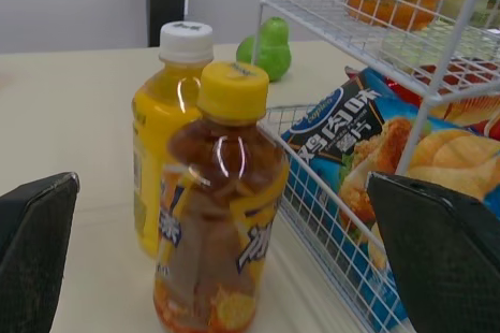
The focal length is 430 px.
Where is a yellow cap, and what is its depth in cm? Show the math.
Pixel: (233, 93)
Endpoints: (201, 87), (266, 94)
Apparent size = √((266 - 201)² + (94 - 87)²) = 65 px
Actual size ≈ 2.8 cm
Distance = focal length × actual size / apparent size = 430 × 2.8 / 65 = 18.5 cm
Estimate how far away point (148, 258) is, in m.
0.305
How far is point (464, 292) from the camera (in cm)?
6.8
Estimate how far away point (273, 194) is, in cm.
19.9
